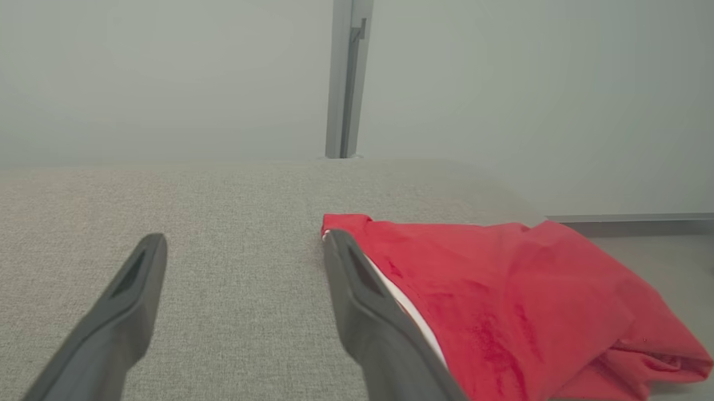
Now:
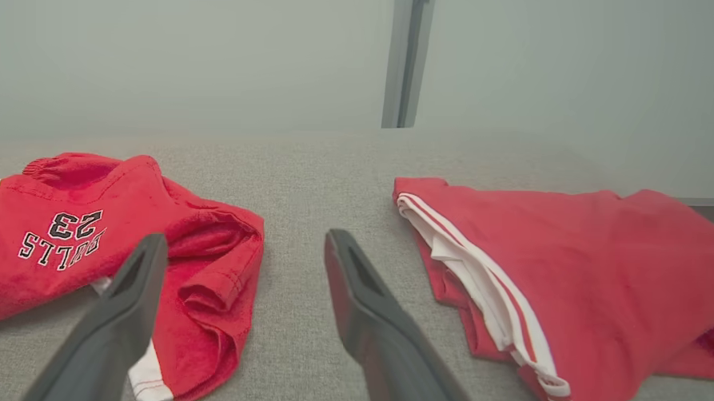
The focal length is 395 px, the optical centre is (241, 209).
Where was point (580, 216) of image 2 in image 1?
[486, 250]
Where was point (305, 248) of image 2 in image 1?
[236, 286]
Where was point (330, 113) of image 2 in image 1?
[276, 140]
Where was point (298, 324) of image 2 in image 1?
[225, 366]
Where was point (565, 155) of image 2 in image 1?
[483, 184]
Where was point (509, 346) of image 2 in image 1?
hidden
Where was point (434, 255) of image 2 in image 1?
hidden
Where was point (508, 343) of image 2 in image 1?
hidden
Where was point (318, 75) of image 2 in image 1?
[263, 104]
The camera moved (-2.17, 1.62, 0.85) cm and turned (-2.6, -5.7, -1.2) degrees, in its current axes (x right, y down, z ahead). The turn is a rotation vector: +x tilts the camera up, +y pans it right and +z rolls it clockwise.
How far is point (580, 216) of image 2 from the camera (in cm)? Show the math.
Match in image 1: (486, 250)
Lens distortion: too large to triangulate
Depth by eye: about 25.7 cm
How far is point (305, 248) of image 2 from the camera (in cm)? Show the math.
Match in image 1: (236, 286)
Lens distortion: small
Corrected for the turn = (236, 286) rotated by (2.6, 5.7, 1.2) degrees = (274, 268)
Shift in x = 274 - 305 = -31 px
Pixels from centre = 274 - 241 = 33 px
Depth = (focal length * move right - pixels from centre * move ahead) / shift = (395 * (-2.17) - 33 * 0.85) / (-31) = (-857.15 - 28.05) / (-31) = -885.2 / (-31) = 28.6 cm
